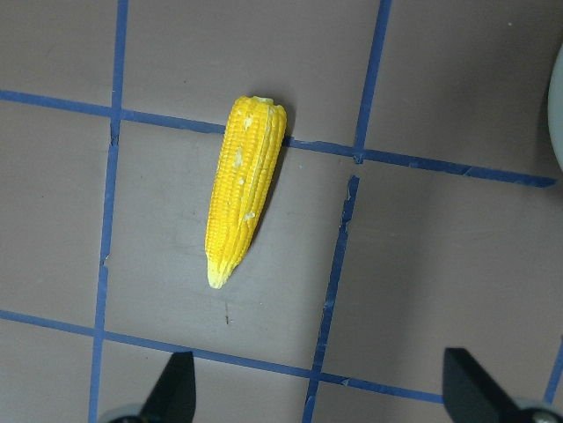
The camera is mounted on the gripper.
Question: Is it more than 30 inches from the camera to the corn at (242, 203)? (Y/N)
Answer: N.

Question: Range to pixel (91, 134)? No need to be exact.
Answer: 16 inches.

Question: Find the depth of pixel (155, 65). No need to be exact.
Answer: 15 inches.

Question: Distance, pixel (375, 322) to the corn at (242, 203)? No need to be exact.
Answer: 7 inches.

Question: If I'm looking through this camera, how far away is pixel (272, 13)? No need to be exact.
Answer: 14 inches.

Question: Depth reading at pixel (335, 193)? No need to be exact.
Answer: 16 inches.

